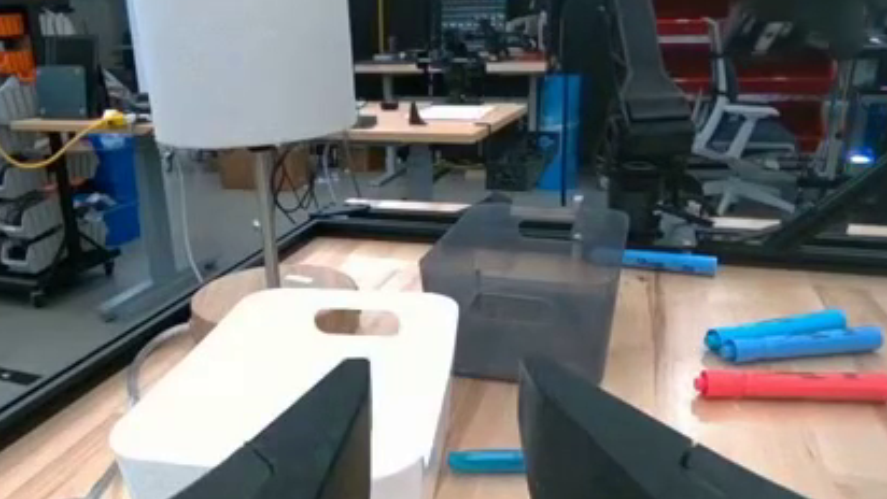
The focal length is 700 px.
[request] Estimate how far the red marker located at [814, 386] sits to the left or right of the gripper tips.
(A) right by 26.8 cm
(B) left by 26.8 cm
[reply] (A) right by 26.8 cm
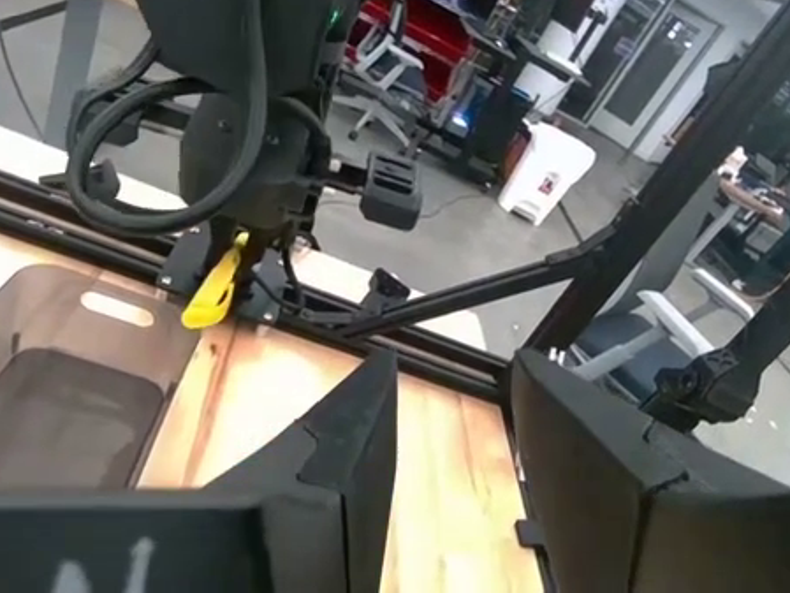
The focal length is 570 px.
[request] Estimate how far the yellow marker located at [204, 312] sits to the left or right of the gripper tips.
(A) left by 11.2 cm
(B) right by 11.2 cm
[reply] (A) left by 11.2 cm
